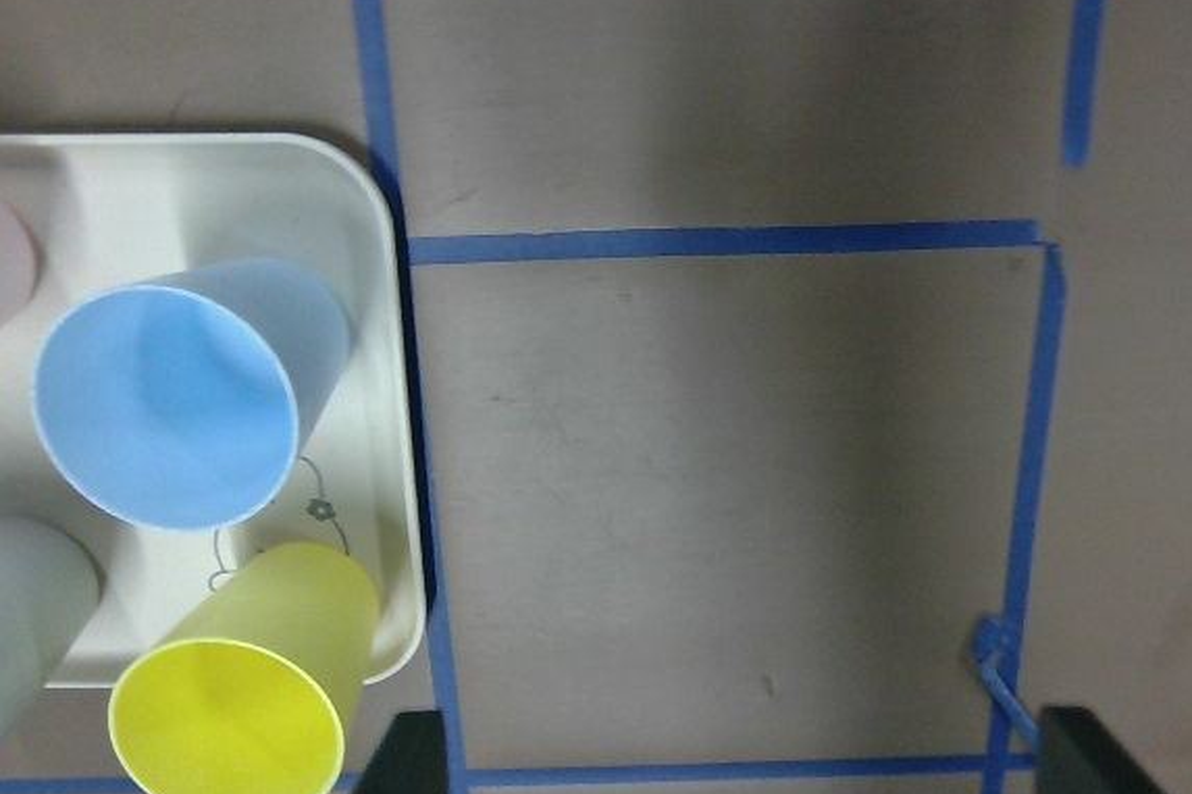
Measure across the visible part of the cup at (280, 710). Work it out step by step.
Actual size ≈ 7.3 cm
Opposite edges: (193, 610), (336, 775)
Apparent size = √((336 − 193)² + (775 − 610)²) = 218 px
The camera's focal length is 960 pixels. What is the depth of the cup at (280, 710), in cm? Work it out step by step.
Distance = focal length × actual size / apparent size = 960 × 7.3 / 218 = 32.1 cm
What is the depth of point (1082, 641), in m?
0.406
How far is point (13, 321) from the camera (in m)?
0.353
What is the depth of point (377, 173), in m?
0.338
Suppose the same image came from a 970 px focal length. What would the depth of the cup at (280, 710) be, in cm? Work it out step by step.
Distance = focal length × actual size / apparent size = 970 × 7.3 / 218 = 32.5 cm
